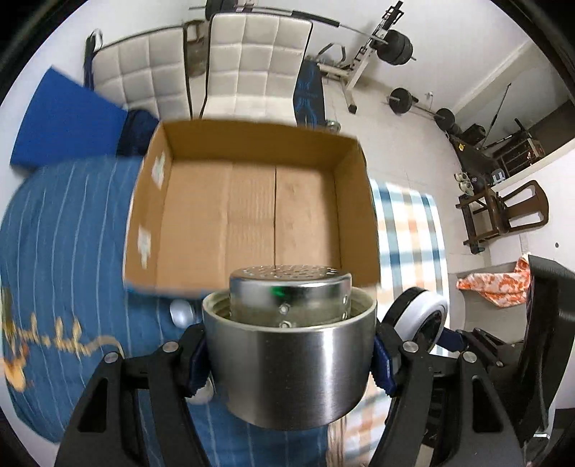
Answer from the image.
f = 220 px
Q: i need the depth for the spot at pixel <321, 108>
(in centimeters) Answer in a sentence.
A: The spot at pixel <321, 108> is at a depth of 121.1 centimeters.
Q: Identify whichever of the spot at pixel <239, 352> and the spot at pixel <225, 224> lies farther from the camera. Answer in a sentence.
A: Of the spot at pixel <239, 352> and the spot at pixel <225, 224>, the camera is farther from the spot at pixel <225, 224>.
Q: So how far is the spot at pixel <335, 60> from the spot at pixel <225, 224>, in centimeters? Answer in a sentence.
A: Measured point to point, the spot at pixel <335, 60> and the spot at pixel <225, 224> are 190.2 centimeters apart.
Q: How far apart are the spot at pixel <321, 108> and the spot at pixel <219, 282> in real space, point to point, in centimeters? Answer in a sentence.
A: distance from the spot at pixel <321, 108> to the spot at pixel <219, 282> is roughly 131.3 centimeters
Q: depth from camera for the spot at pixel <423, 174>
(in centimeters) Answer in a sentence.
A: From the lens, the spot at pixel <423, 174> is about 153.1 centimeters away.
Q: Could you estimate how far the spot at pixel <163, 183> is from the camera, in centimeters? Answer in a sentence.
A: The estimated depth of the spot at pixel <163, 183> from the camera is 31.2 centimeters.
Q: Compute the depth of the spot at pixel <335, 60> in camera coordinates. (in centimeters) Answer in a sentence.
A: The estimated depth of the spot at pixel <335, 60> from the camera is 137.7 centimeters.
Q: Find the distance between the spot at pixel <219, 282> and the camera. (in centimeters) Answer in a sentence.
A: The spot at pixel <219, 282> is at a depth of 32.2 centimeters.
